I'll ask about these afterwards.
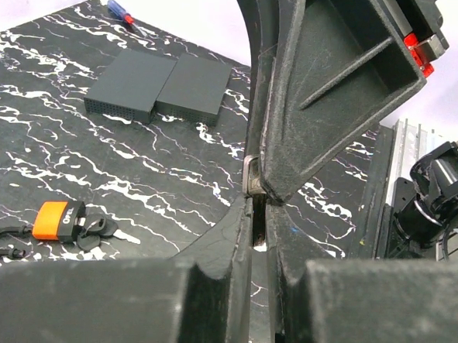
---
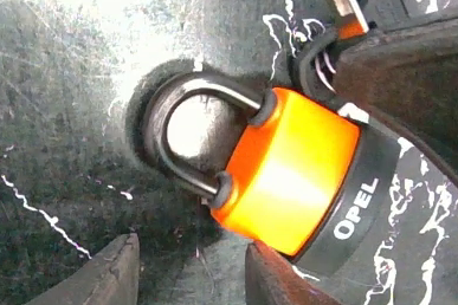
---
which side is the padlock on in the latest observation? right
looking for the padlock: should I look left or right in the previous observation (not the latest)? left
